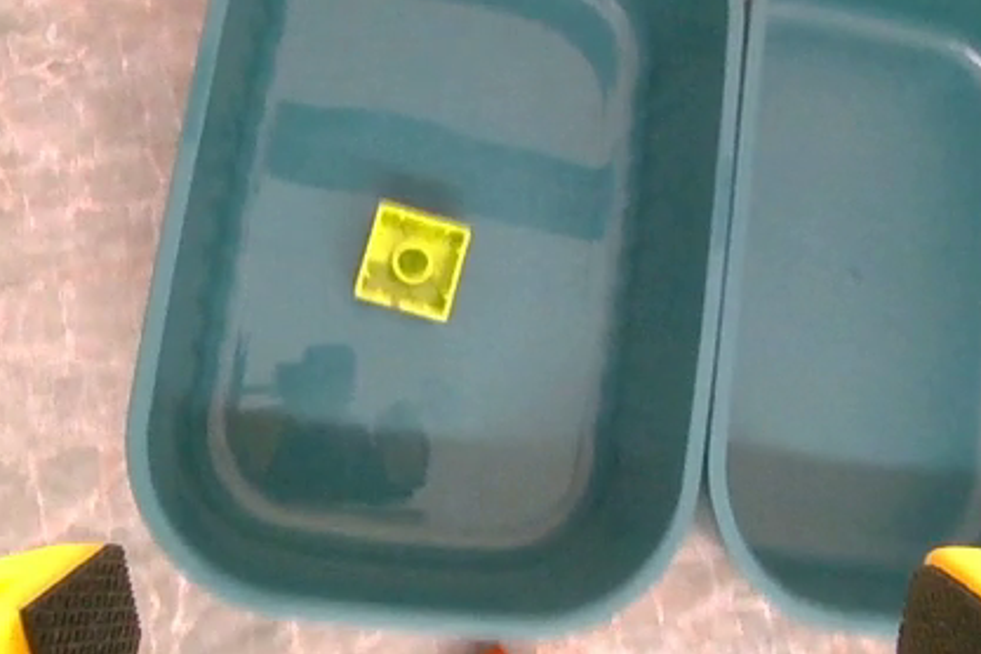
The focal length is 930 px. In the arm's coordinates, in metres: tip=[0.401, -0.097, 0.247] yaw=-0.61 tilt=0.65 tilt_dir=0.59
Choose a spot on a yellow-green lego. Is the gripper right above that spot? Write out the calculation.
Yellow-green lego: at (415, 250)
Going straight down, the gripper lands at: (348, 448)
Offset right in the image ≈ 0.020 m
Offset up in the image ≈ 0.067 m
Image right, in the arm's axes = (cos(yaw), sin(yaw)) = (cos(-0.61), sin(-0.61)) = (0.820, -0.573)
Image up, in the arm's axes = (-sin(yaw), cos(yaw)) = (0.573, 0.820)
Move = offset right × image right + offset up × image up = 0.020 × (0.820, -0.573) + 0.067 × (0.573, 0.820) = (0.055, 0.043) m
New position = tip + move = (0.401, -0.097) + (0.055, 0.043) = (0.456, -0.054) m
Length of the move = √(0.055² + 0.043²) = 0.070 m
Lined up (within 0.02 m)? 0.070 ≥ 0.02, so no
